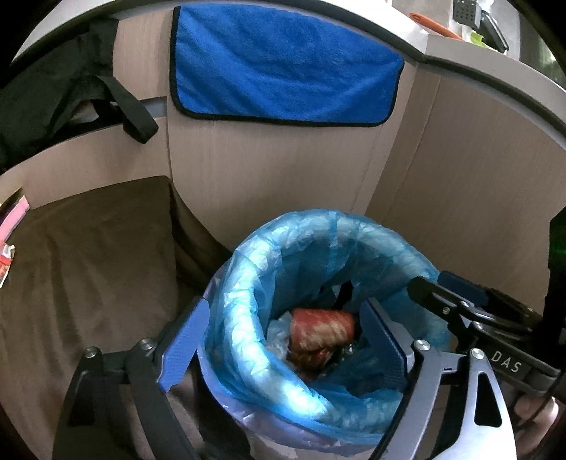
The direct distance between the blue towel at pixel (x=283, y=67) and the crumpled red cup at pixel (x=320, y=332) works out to 34.7 centimeters.
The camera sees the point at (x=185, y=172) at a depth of 28.6 centimeters.
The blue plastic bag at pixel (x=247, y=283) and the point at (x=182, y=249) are 22.0 centimeters apart.
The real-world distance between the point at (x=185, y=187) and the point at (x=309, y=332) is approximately 27.4 centimeters.
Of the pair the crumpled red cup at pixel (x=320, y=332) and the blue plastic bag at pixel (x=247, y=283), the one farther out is the crumpled red cup.
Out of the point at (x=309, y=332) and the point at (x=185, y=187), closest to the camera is the point at (x=309, y=332).
